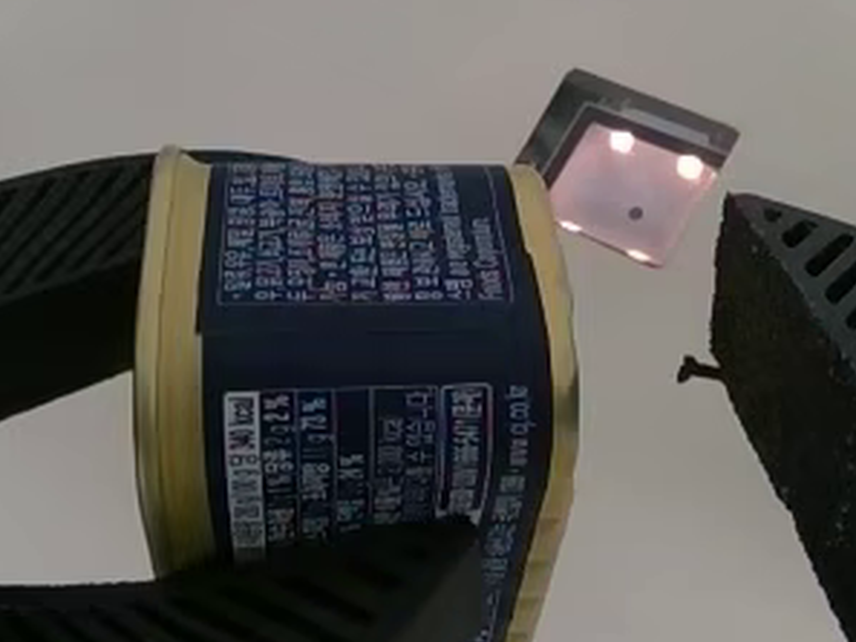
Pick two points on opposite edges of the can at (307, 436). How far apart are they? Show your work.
Actual size ≈ 5.0 cm
Edges: (137, 429), (575, 449)
Size in the image = √((575 - 137)² + (449 - 429)²) = 438 px
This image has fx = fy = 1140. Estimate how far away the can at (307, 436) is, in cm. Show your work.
Distance from the camera = focal length × actual size / size in the image = 1140 × 5.0 / 438 = 13.0 cm
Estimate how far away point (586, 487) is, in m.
0.333
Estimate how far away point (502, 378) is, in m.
0.127
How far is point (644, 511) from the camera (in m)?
0.324
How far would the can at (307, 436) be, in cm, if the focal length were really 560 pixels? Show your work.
Distance from the camera = focal length × actual size / size in the image = 560 × 5.0 / 438 = 6.4 cm
